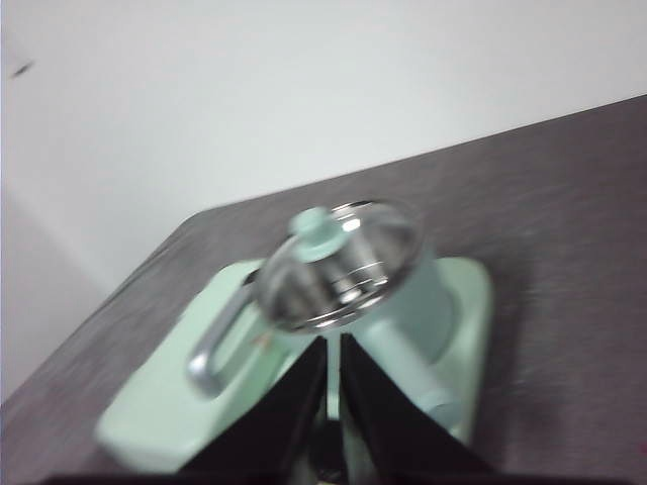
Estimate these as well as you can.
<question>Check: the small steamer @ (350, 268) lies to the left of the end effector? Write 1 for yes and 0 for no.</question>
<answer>0</answer>
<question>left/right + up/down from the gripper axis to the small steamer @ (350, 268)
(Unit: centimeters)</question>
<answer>right by 1.6 cm, then down by 9.6 cm</answer>
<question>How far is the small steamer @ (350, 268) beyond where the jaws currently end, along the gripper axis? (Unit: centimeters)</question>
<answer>26.3 cm</answer>
